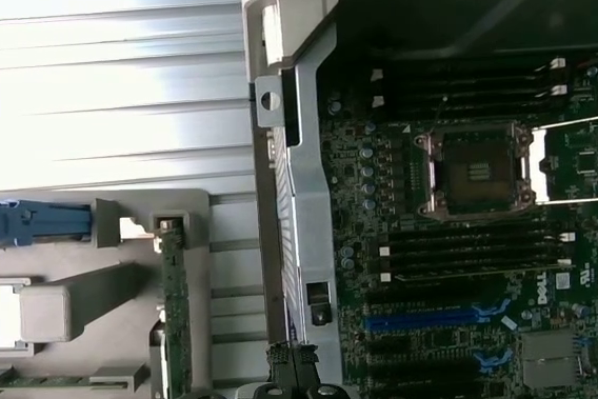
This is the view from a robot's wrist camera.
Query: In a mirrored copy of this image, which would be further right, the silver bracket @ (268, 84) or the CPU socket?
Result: the silver bracket
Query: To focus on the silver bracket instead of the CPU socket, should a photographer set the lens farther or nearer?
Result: nearer
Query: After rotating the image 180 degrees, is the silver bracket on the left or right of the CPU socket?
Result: right
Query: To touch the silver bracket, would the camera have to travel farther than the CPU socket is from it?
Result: no
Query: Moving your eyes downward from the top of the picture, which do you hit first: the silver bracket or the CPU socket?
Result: the silver bracket
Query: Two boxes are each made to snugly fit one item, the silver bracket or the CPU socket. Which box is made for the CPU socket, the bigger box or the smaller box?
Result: the bigger box
